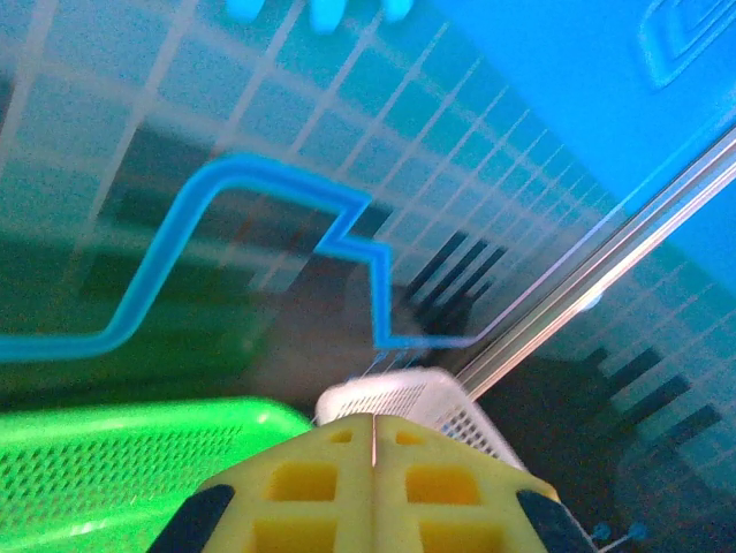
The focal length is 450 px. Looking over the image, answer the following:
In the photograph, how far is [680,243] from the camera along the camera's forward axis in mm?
560

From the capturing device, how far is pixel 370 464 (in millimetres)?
69

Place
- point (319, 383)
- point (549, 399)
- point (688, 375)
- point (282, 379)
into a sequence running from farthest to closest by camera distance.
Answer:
point (549, 399) → point (688, 375) → point (319, 383) → point (282, 379)

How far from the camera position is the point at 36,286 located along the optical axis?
210 mm

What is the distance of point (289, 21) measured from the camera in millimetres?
184

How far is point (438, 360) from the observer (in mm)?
608

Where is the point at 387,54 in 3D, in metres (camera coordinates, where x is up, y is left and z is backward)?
(0.109, -0.010, -0.220)

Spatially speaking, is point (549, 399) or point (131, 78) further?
point (549, 399)

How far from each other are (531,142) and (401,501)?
1.093 ft

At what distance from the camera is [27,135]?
0.164m

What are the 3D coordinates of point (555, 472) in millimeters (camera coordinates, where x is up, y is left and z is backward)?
(-278, -266, -630)

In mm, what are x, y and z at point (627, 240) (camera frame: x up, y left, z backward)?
(46, -333, -572)

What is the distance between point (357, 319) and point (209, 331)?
0.140 meters

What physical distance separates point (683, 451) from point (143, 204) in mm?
640

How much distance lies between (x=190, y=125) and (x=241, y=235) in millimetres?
76

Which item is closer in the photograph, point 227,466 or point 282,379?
point 227,466

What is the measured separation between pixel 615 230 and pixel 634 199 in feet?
0.168

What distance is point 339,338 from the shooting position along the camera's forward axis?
1.350 ft

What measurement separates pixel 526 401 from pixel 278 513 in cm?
67.4

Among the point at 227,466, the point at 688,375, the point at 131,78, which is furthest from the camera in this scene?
the point at 688,375

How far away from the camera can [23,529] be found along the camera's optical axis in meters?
0.285

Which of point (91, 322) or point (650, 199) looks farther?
point (650, 199)

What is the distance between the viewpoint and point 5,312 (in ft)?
0.697
